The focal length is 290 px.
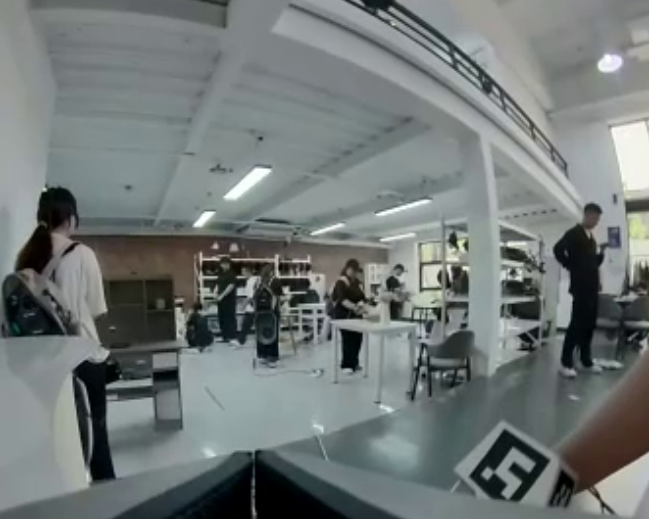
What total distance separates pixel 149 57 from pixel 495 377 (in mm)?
4270

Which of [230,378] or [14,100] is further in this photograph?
[230,378]

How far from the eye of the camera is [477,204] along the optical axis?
3.021 metres

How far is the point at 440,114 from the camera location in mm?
2652

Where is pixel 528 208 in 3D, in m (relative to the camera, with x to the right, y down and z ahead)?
(4.129, -1.104, 5.706)

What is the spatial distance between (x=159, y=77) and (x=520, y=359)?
5037 mm

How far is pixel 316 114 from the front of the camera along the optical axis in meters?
3.090

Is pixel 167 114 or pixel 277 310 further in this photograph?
pixel 277 310

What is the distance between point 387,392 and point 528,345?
3029 mm

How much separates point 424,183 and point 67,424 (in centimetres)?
545.4

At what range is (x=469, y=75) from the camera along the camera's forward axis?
3.659m

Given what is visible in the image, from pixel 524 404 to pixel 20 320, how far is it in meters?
3.264

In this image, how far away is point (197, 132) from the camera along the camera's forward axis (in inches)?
109.70

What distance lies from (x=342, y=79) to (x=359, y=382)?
3203 millimetres

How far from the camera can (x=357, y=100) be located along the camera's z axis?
2.910 meters

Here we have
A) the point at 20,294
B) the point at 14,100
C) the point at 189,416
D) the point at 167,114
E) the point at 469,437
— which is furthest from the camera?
the point at 167,114

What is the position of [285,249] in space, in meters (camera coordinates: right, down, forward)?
(-0.647, -0.173, 4.948)

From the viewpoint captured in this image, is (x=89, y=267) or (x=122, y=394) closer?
(x=89, y=267)

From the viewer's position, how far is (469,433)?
1.676m

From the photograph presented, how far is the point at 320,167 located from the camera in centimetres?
442.5

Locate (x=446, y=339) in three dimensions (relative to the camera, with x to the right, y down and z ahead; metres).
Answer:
(1.158, 0.720, 2.701)

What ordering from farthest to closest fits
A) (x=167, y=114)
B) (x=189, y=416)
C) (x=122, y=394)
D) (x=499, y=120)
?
(x=499, y=120) > (x=167, y=114) > (x=189, y=416) > (x=122, y=394)

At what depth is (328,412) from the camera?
2.673 metres
